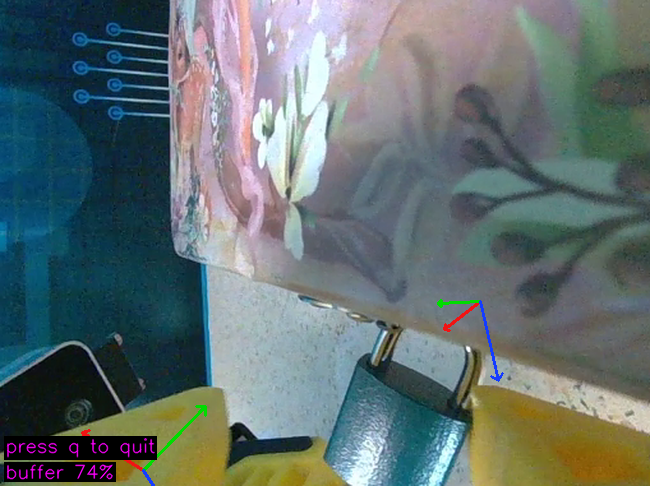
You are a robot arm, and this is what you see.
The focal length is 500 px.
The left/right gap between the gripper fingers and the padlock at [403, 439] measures 0.4 inches to the right.
